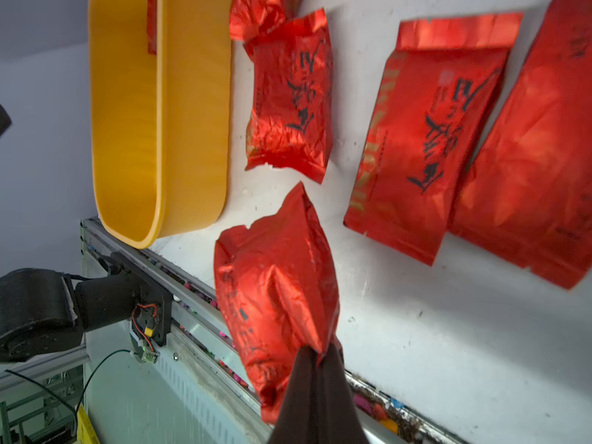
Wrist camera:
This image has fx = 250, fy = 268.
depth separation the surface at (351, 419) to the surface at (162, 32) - 0.104 metres.
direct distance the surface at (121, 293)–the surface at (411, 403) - 0.376 metres.
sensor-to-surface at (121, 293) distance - 0.362 metres.
